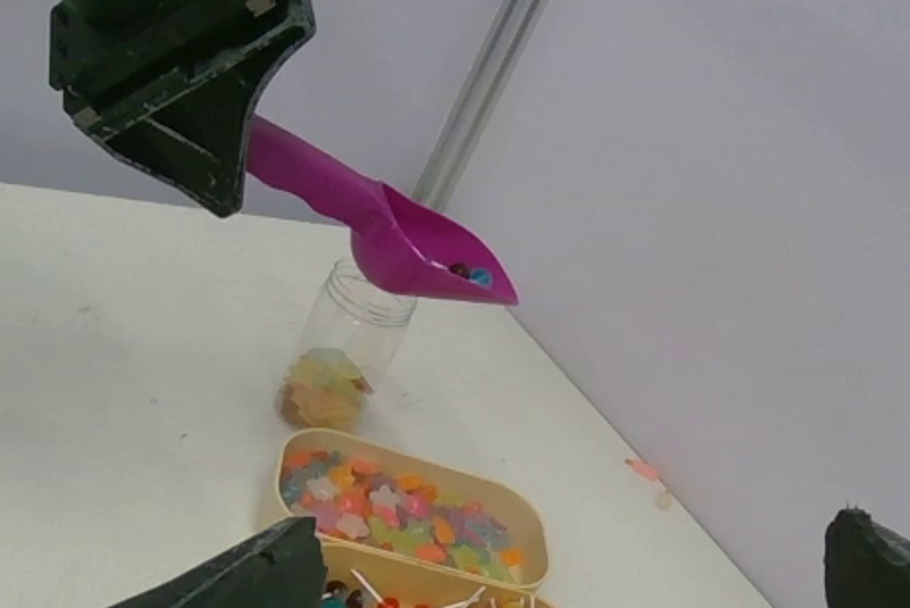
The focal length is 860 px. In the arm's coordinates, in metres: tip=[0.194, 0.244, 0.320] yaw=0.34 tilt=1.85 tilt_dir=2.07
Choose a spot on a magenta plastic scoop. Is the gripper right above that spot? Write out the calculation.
Magenta plastic scoop: pixel (422, 256)
Spot straight below the gripper: below the image
Error right in the image ≈ -0.039 m
Error up in the image ≈ 0.312 m
Image right, in the arm's axes = (cos(yaw), sin(yaw)) = (cos(0.34), sin(0.34)) = (0.943, 0.333)
Image up, in the arm's axes = (-sin(yaw), cos(yaw)) = (-0.333, 0.943)
Move = error right · image right + error up · image up = -0.039 · (0.943, 0.333) + 0.312 · (-0.333, 0.943) = (-0.141, 0.281) m
Target = tip + move = (0.194, 0.244) + (-0.141, 0.281) = (0.053, 0.525) m
Length of the move = √((-0.141)² + 0.281²) = 0.314 m
Lined up (within 0.02 m)? 0.314 ≥ 0.02, so no
